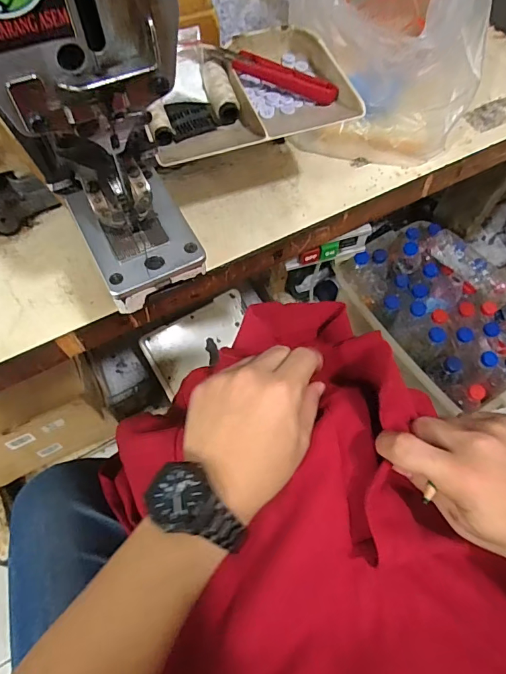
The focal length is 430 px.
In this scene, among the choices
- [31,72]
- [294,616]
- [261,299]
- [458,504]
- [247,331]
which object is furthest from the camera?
[261,299]

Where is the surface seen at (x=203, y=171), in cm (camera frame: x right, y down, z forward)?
(-4.9, -16.2, 42.3)

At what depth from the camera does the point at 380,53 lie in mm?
364

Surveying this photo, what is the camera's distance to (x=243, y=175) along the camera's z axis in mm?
425

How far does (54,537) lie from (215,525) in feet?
0.799

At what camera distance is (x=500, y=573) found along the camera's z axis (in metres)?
0.359

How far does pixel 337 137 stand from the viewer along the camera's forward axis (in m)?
0.406

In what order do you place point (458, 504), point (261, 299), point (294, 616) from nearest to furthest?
point (458, 504) < point (294, 616) < point (261, 299)

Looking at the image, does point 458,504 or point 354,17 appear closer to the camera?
point 458,504

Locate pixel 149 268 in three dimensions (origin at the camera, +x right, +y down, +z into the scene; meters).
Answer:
(-0.057, -0.038, 0.241)

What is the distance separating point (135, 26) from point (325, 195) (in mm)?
283

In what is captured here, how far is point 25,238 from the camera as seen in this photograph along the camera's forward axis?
0.388 metres

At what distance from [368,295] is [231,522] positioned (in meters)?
0.795

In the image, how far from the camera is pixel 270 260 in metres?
0.410

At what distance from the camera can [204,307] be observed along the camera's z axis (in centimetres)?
102.8

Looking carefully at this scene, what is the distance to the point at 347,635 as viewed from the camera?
1.083 feet

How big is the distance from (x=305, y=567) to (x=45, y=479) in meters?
0.302

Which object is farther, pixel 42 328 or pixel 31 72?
pixel 42 328

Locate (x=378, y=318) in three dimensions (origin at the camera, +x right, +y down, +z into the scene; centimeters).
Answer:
(28.1, -4.1, 97.1)

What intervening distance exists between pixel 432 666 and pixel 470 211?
3.214 feet

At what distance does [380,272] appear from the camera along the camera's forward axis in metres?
1.029

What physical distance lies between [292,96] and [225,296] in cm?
70.4

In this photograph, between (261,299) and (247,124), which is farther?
(261,299)
